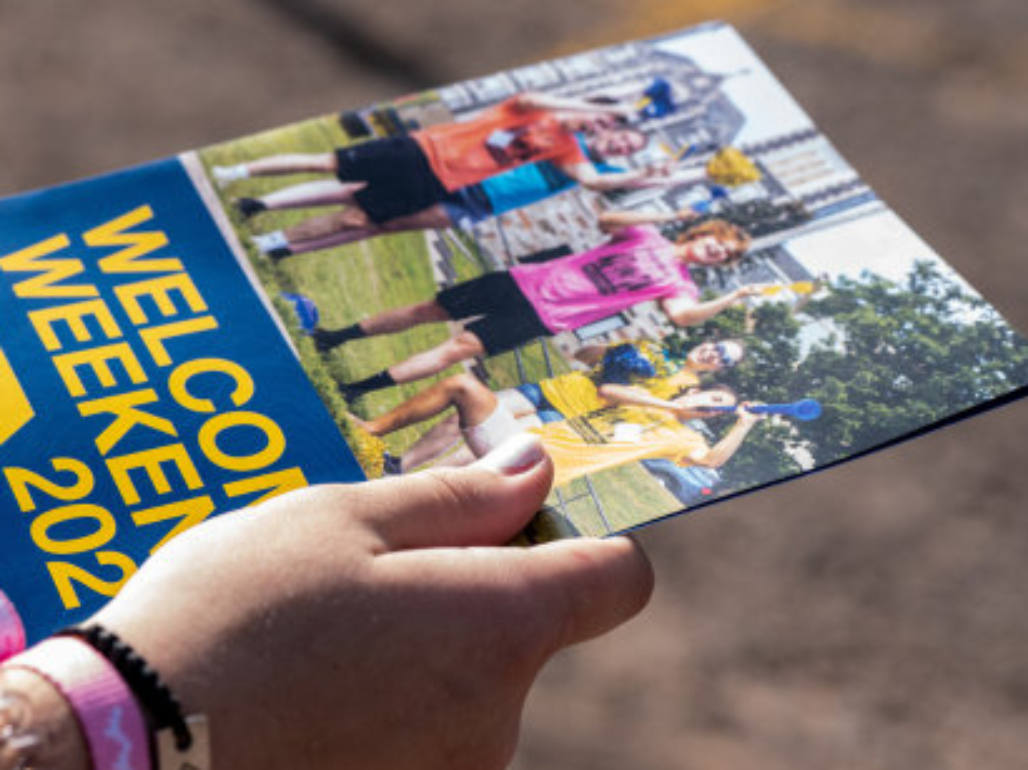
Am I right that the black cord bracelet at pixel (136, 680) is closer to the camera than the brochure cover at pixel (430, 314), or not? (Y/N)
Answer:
Y
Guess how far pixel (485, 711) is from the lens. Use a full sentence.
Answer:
Pixel (485, 711) appears at a camera distance of 29 cm.
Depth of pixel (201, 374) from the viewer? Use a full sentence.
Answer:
The camera is separated from pixel (201, 374) by 34 cm.
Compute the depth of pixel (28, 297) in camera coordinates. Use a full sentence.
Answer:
From the viewpoint of this photo, pixel (28, 297) is 35 cm away.
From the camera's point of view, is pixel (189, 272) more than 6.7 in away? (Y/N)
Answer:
Y
